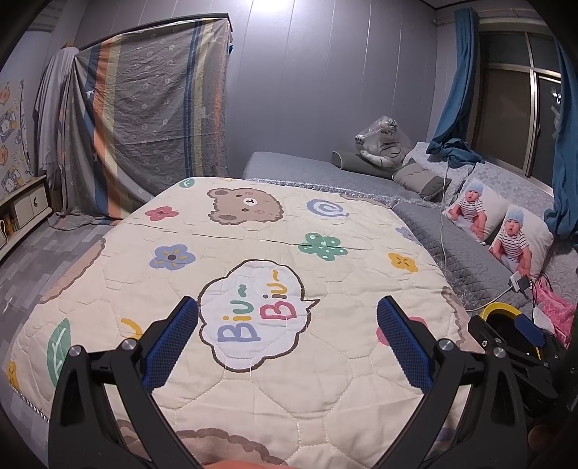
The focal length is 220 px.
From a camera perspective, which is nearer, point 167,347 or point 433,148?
point 167,347

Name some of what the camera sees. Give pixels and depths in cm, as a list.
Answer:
- cream cartoon quilt (253,253): 37.5 cm
- striped sheet (145,126): 122.2 cm

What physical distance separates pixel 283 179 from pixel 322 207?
692 mm

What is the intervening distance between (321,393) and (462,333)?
0.772ft

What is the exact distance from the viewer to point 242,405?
150 millimetres

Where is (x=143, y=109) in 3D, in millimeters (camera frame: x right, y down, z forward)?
(-1055, -910, 1156)

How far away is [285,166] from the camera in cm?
154.3

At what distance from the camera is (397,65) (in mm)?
1629

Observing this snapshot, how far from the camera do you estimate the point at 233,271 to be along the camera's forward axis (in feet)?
1.06

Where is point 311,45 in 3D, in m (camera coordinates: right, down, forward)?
(0.205, -1.749, 1.493)

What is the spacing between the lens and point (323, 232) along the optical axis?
1.546 ft

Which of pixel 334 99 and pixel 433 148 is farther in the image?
pixel 334 99

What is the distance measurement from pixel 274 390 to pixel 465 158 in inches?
79.63

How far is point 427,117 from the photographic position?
6.397 feet

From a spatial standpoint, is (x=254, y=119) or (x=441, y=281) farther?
(x=254, y=119)

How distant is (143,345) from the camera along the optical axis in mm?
63

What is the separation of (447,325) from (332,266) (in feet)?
0.71

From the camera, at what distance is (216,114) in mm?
1332
